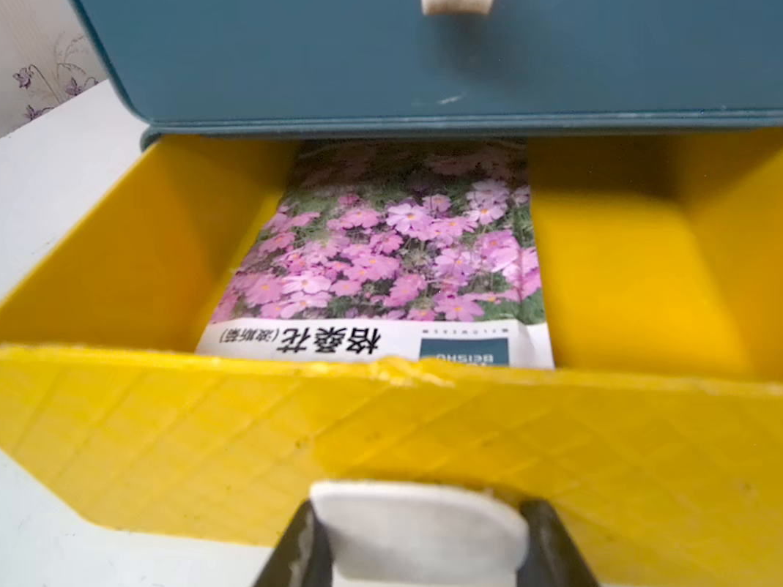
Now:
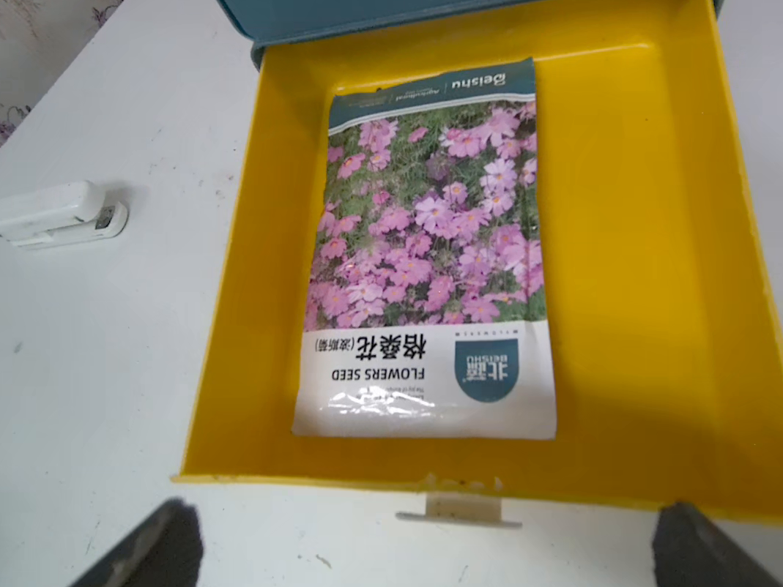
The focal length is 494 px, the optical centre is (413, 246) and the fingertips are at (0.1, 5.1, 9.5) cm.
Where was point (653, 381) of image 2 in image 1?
out of view
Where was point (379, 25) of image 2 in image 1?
[334, 128]
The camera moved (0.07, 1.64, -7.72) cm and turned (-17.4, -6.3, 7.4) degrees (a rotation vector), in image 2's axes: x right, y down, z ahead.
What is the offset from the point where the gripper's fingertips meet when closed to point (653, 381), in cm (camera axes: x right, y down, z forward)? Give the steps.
Match in image 1: out of view, so can't triangulate
Depth by eye ≈ 18.9 cm
Right of the camera ≈ 9.2 cm
Down from the camera ≈ 4.8 cm
From the fingertips = (right, down, depth) − fingertips = (9.2, 4.8, 18.9) − (0.1, 5.1, 9.5) = (9.1, -0.3, 9.4) cm
Is that point where the fingertips would close? no
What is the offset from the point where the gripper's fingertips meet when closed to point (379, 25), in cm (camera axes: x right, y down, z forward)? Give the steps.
Match in image 1: (334, 128)
Lens distortion: small, but non-square pixels can throw off triangulation
Depth by eye ≈ 19.5 cm
Right of the camera ≈ -1.4 cm
Down from the camera ≈ -8.1 cm
From the fingertips = (right, down, depth) − fingertips = (-1.4, -8.1, 19.5) − (0.1, 5.1, 9.5) = (-1.5, -13.2, 10.0) cm
Is that point where the fingertips would close? no
